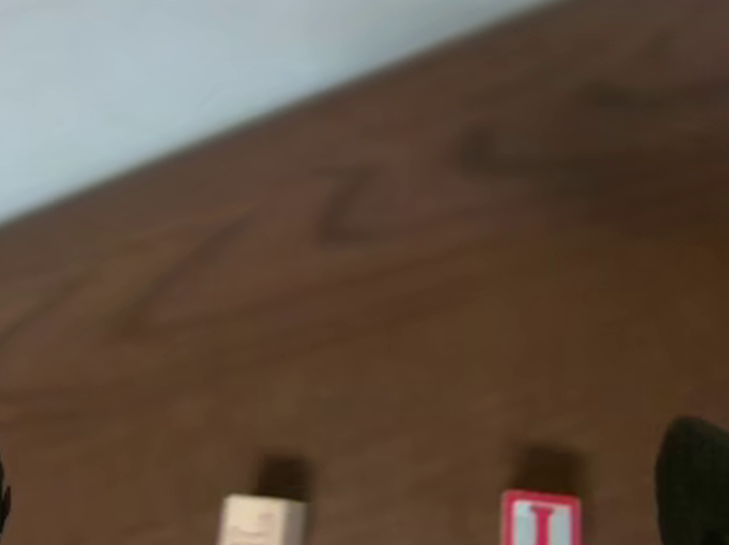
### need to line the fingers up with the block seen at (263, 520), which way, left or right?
Left, judging by the image.

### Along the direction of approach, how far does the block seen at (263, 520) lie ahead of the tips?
15.9 centimetres forward.

